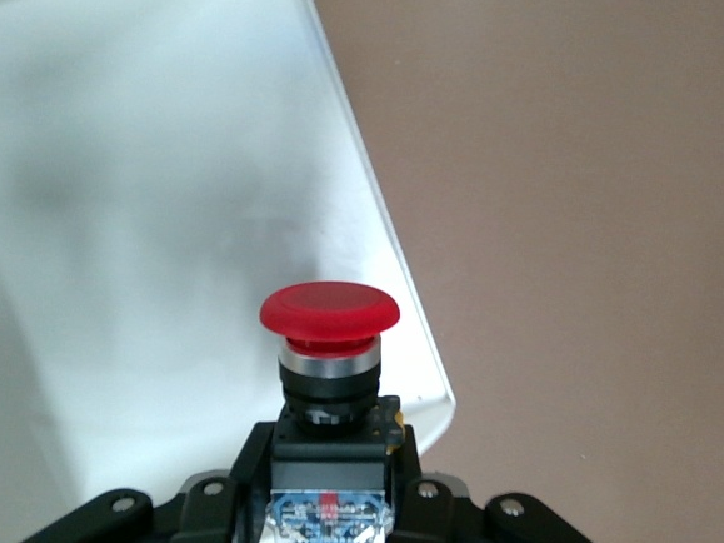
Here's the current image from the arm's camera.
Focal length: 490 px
Input: The point at x=299, y=187 and the red button at x=330, y=350: which one is nearer to the camera?
Output: red button at x=330, y=350
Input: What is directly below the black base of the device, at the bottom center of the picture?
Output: A clear housing with electrical parts inside
Input: Is the point at x=19, y=215 out past 500 millimeters from the camera?
Output: no
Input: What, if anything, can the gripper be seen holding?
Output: The gripper can't be seen holding anything.
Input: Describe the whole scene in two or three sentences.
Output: A mushroom-shaped red push button on a black base stands at the lower center, with black mechanical parts fixed by screws spreading to either side. Behind it, a shiny white or silvery surface with a rounded corner fills the left side. The right side is a plain brownish surface.
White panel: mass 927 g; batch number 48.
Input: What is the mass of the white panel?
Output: 927 g
